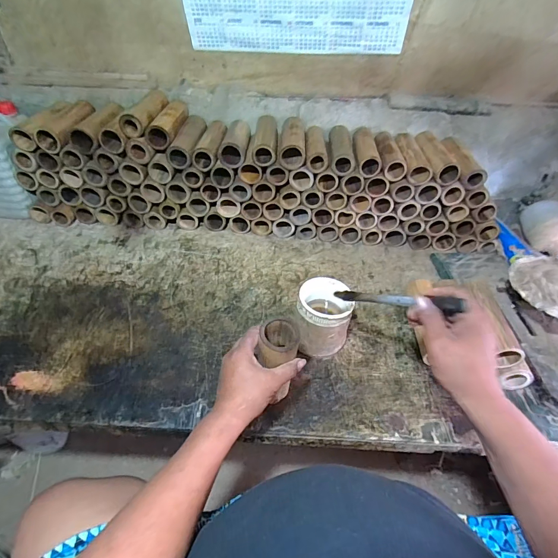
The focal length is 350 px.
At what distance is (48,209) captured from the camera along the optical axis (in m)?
0.88

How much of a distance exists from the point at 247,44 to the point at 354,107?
0.961 feet

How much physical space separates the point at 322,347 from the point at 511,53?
29.52 inches

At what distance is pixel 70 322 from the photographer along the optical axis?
689mm

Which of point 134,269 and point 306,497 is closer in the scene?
point 306,497

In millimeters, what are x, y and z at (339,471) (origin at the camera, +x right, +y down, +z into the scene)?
(67, 214, 389)

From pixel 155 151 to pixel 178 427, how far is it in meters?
0.57

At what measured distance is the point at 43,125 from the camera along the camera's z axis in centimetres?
75.0

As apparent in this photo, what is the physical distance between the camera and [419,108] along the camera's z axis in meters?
0.87

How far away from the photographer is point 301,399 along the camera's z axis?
1.962ft

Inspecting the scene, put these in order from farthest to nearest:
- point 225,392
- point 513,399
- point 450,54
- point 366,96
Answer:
point 366,96 → point 450,54 → point 513,399 → point 225,392

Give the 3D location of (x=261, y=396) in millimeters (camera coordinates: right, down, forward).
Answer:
(-23, 152, 451)

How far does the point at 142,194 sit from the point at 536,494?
87.0 cm

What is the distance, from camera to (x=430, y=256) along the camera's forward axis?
2.957ft

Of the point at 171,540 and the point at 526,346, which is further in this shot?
the point at 526,346

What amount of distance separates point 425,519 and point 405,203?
26.18 inches

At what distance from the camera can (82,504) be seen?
514mm

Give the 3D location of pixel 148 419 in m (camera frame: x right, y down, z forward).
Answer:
(-0.212, 0.227, 0.566)

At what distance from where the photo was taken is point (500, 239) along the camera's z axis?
0.91 meters

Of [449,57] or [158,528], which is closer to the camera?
[158,528]

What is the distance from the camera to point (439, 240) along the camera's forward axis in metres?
0.91

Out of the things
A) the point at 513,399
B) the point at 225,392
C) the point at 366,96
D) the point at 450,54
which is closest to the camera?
the point at 225,392

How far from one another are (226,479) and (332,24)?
1110 mm
